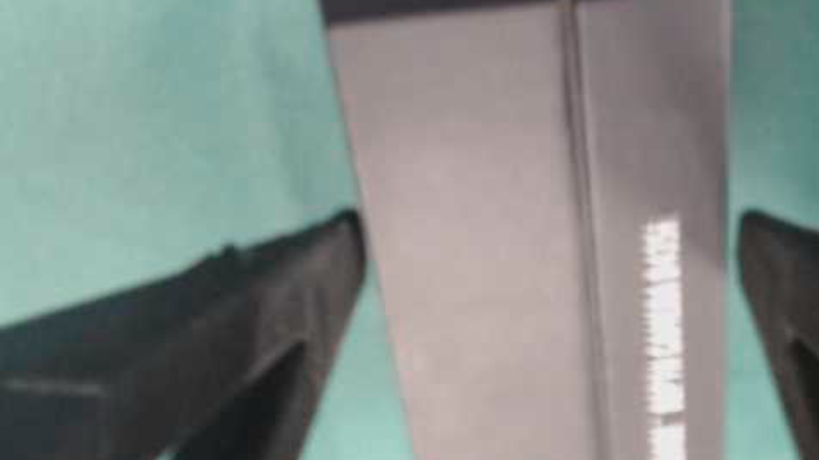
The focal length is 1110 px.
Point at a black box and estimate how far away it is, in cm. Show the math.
Pixel: (532, 186)
Opposite edges: (358, 182), (726, 182)
Apparent size = 726 − 358 = 368 px
Real size ≈ 5.2 cm
Distance from the camera = focal length × real size / apparent size = 1110 × 5.2 / 368 = 15.7 cm
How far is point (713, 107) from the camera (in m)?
0.15
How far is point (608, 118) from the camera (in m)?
0.15
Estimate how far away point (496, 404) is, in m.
0.18
